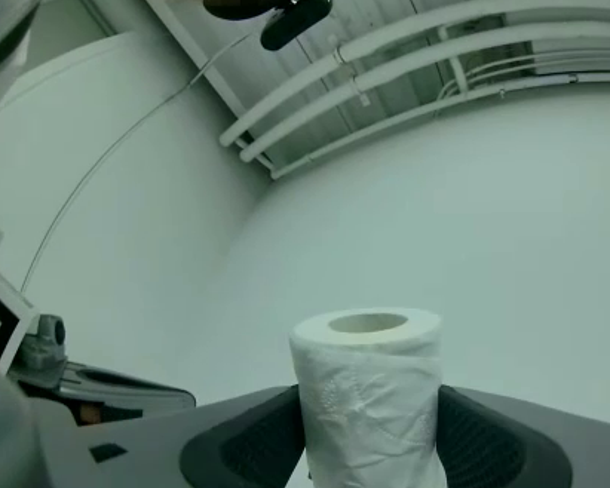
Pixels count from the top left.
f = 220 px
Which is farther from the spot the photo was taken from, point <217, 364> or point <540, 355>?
Point <217, 364>.
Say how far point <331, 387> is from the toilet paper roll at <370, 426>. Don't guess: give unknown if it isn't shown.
2.1 centimetres.
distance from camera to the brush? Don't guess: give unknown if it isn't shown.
unknown
